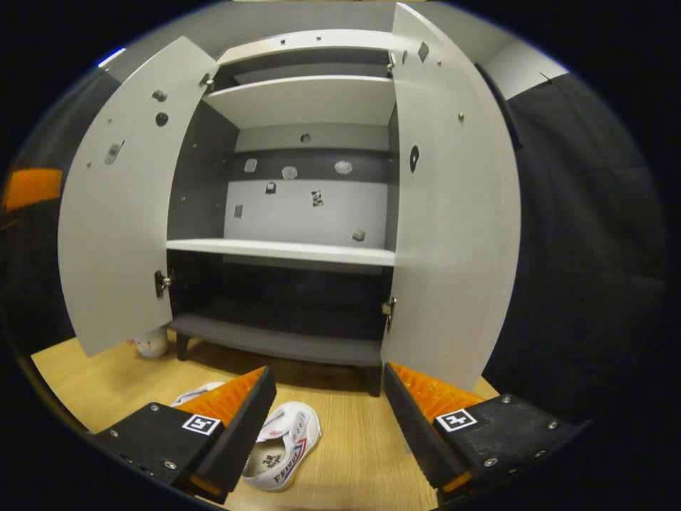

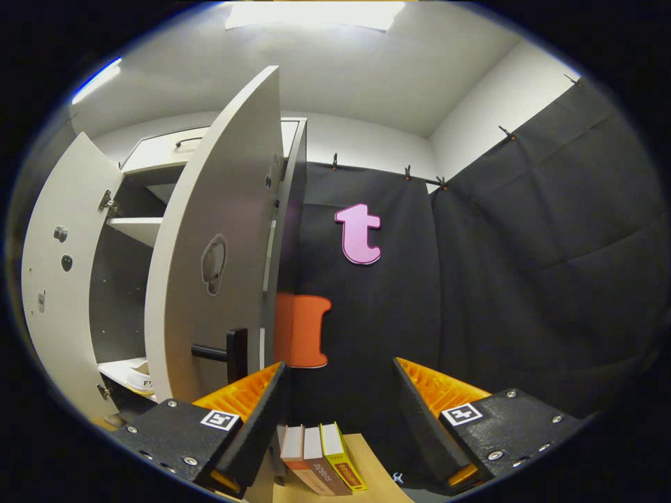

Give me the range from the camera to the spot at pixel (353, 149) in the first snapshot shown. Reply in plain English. The spot at pixel (353, 149) in the first snapshot shown is at a depth of 627 mm.
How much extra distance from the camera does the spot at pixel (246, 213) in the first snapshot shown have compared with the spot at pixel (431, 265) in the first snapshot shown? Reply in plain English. The additional distance from the camera to the spot at pixel (246, 213) in the first snapshot shown, beyond the spot at pixel (431, 265) in the first snapshot shown, is 435 mm.
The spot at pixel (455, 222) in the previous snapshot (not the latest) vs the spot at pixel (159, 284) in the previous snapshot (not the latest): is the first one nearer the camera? yep
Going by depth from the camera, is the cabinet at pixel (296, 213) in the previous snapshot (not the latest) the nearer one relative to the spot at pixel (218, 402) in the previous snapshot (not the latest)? nope
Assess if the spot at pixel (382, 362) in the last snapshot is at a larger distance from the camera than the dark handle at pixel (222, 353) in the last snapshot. yep
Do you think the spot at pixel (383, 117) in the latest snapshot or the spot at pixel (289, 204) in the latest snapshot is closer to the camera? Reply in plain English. Weighing the spot at pixel (383, 117) in the latest snapshot against the spot at pixel (289, 204) in the latest snapshot for camera distance, the nearer is the spot at pixel (289, 204) in the latest snapshot.
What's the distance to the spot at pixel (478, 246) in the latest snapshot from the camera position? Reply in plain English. From the lens, the spot at pixel (478, 246) in the latest snapshot is about 670 mm away.
